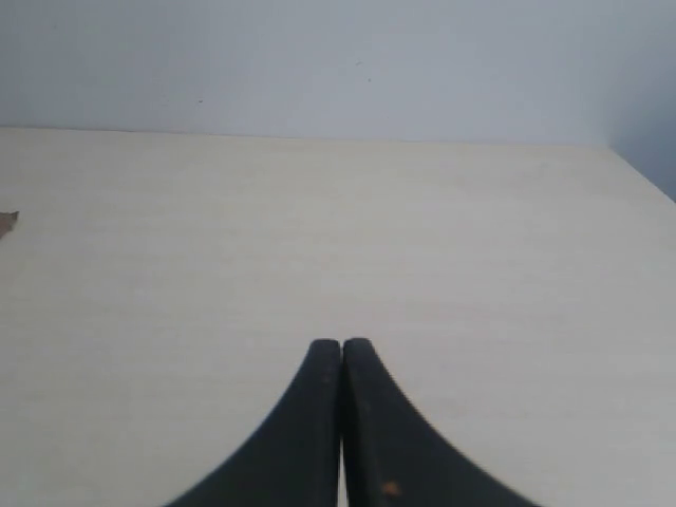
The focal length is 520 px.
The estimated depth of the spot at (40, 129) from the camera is 629 mm.
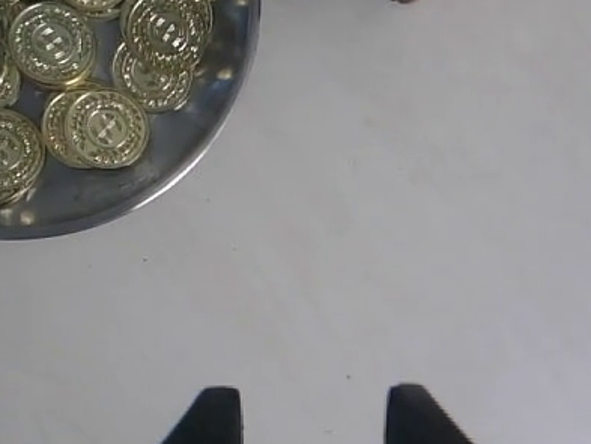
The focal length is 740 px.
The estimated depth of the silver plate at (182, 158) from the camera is 319 mm.
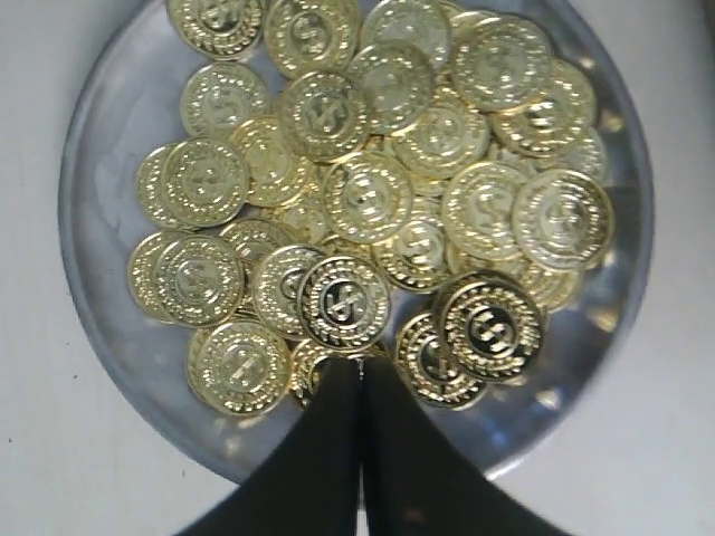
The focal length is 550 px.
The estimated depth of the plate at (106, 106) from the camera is 203 mm.
